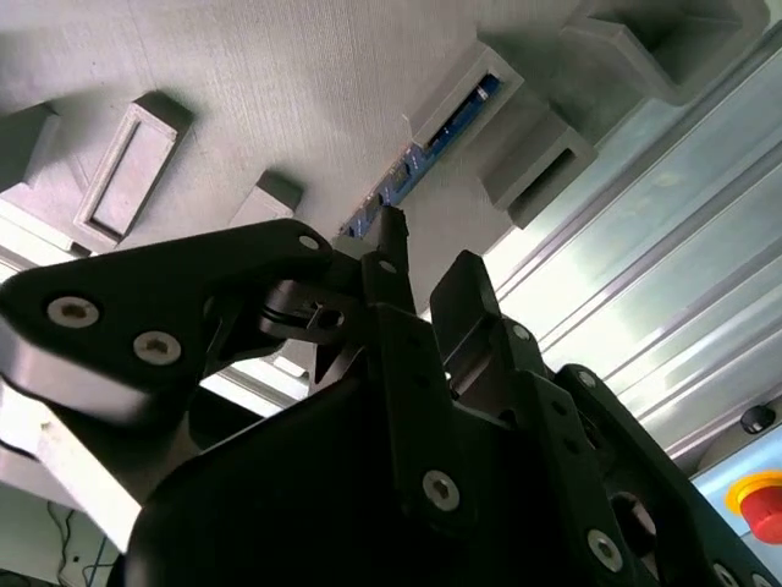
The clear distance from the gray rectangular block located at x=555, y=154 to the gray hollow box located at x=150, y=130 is 10.7 centimetres.
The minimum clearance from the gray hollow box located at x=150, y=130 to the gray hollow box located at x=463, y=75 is 7.5 centimetres.
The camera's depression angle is 54 deg.
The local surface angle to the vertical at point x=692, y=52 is 2 deg.
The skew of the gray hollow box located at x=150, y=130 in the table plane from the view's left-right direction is 50 deg.
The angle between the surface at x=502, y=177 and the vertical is 0 deg.
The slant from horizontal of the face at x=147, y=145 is 4 deg.
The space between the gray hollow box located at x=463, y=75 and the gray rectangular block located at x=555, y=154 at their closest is 1.9 centimetres.
